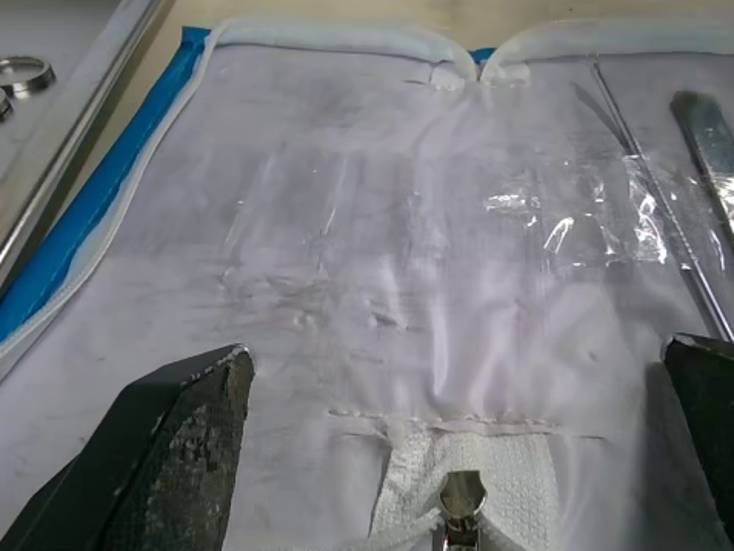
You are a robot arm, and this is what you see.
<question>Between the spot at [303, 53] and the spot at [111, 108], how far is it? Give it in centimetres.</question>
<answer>approx. 5.8cm</answer>
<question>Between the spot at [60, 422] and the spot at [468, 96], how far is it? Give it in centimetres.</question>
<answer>approx. 12.1cm</answer>
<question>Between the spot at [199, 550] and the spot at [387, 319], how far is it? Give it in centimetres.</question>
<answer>approx. 4.8cm</answer>
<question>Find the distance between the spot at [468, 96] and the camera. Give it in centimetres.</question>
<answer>approx. 15.9cm</answer>
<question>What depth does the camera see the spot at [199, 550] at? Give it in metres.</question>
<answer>approx. 0.072m</answer>
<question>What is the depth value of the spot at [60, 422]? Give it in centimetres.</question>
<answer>approx. 9.4cm</answer>
